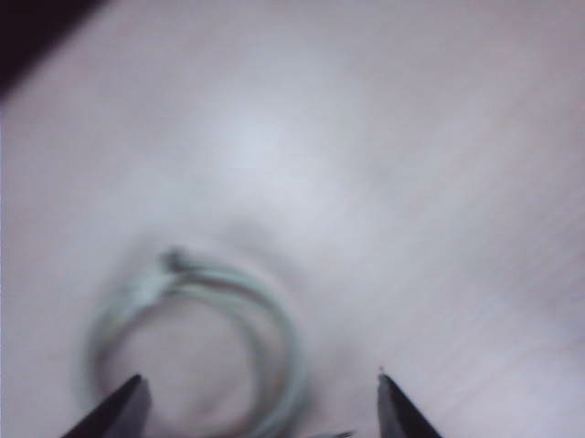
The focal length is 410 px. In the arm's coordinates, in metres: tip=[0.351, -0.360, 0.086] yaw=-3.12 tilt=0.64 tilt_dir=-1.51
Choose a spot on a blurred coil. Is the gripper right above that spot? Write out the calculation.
Blurred coil: pixel (197, 347)
Spot straight below the gripper: (277, 348)
Error right in the image ≈ -0.027 m
Error up in the image ≈ 0.000 m
Image right, in the arm's axes = (cos(yaw), sin(yaw)) = (cos(-3.12), sin(-3.12)) = (-1.000, -0.022)
Image up, in the arm's axes = (-sin(yaw), cos(yaw)) = (0.022, -1.000)
Move = error right × image right + error up × image up = -0.027 × (-1.000, -0.022) + 0.000 × (0.022, -1.000) = (0.027, 0.001) m
Goal = tip + move = (0.351, -0.360) + (0.027, 0.001) = (0.378, -0.359) m
Distance to move = √(0.027² + 0.001²) = 0.027 m
Lined up (within 0.02 m)? 0.027 ≥ 0.02, so no
